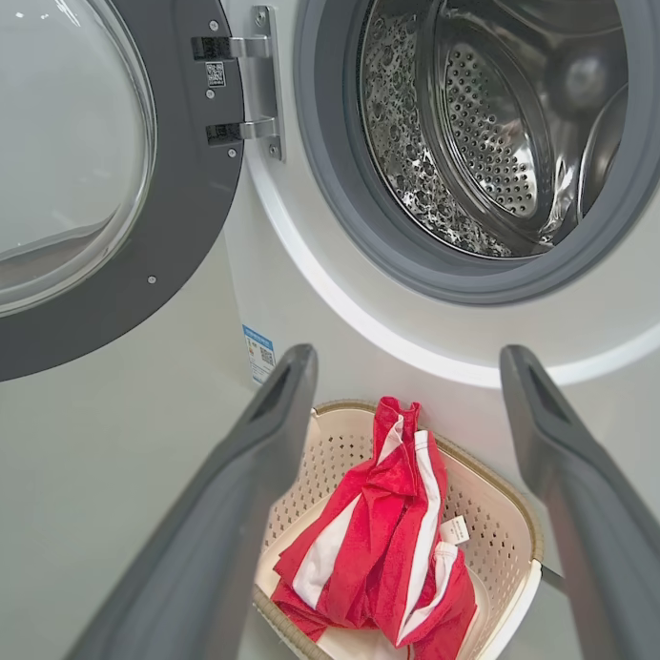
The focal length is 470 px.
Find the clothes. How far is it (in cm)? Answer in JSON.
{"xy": [382, 546], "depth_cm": 43.2}
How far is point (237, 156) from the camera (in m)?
0.46
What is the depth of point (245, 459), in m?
0.08
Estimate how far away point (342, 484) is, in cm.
48.8
